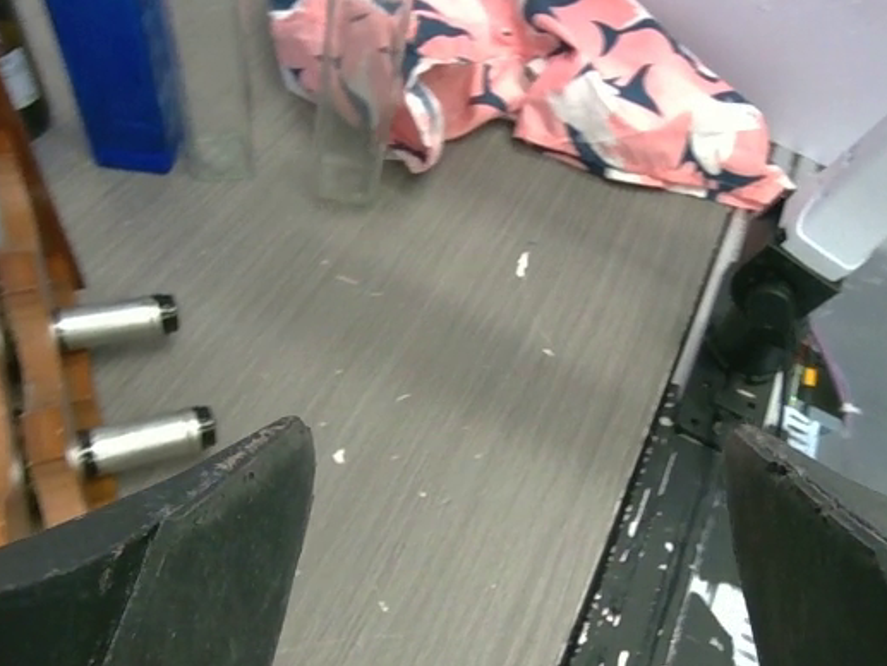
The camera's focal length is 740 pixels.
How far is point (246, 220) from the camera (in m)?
0.602
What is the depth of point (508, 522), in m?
0.510
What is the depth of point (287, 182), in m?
0.633
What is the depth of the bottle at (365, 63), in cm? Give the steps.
Physical span: about 6.4 cm
Endpoints: (321, 59), (401, 67)
Span in the image = sqrt((401 - 321)^2 + (67 - 59)^2) = 80 px
Distance = focal length * physical span / span in the image = 740 * 6.4 / 80 = 59.2 cm
